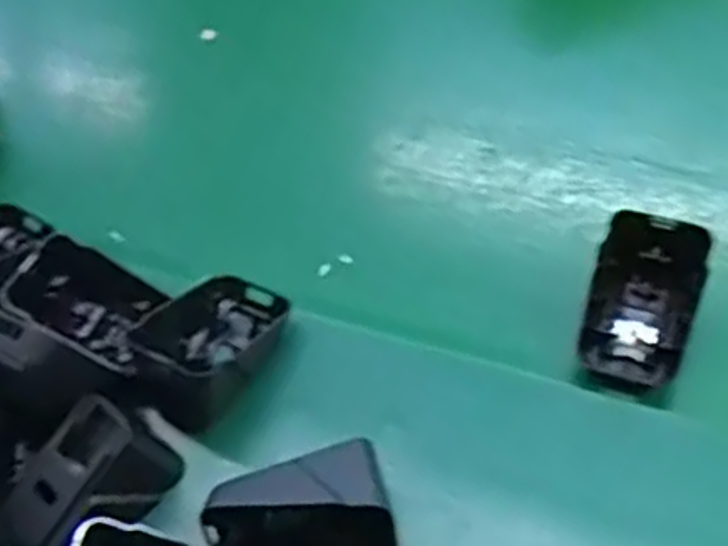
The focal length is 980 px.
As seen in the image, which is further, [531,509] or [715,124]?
[715,124]

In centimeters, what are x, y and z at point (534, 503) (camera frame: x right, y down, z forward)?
(6.6, 8.9, 38.1)

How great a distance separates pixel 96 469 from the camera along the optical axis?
364 millimetres

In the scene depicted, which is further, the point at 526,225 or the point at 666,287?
the point at 526,225

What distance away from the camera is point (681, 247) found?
0.406m

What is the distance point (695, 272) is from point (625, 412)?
65 mm

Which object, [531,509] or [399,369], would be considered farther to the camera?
[399,369]

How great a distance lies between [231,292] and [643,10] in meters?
0.541

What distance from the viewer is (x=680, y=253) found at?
406 millimetres

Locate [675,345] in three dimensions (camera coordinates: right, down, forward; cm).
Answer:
(12.8, 3.0, 40.5)

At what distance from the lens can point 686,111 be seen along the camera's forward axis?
2.833 ft

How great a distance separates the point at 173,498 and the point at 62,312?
3.80 inches

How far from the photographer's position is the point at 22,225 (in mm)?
471

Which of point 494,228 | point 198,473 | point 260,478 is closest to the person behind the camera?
point 260,478

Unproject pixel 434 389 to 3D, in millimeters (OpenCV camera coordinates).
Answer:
(30, 49, 415)

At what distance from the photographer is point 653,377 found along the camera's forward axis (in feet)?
1.335

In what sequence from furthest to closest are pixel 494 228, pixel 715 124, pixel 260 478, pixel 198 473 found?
pixel 715 124 → pixel 494 228 → pixel 198 473 → pixel 260 478

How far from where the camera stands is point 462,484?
380 millimetres

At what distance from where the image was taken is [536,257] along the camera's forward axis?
17.89 inches

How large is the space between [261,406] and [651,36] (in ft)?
1.871

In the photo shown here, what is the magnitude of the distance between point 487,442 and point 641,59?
543 mm

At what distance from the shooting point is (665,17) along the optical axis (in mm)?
831

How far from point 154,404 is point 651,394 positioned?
0.210 metres
